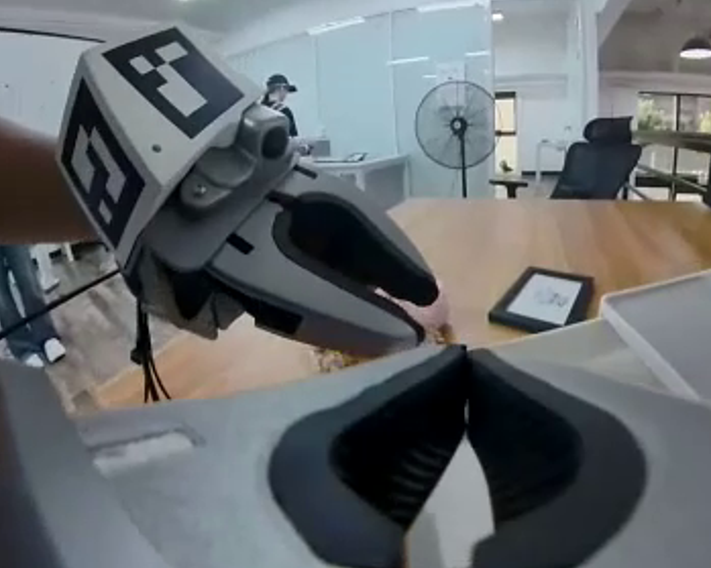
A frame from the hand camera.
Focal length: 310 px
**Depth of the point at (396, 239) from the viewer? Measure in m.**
0.185

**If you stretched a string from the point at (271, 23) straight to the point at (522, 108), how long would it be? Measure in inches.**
163.4

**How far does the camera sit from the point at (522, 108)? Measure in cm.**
385.0

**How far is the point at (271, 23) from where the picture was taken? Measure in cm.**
352.8

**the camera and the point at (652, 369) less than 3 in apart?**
No

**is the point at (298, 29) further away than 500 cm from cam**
No

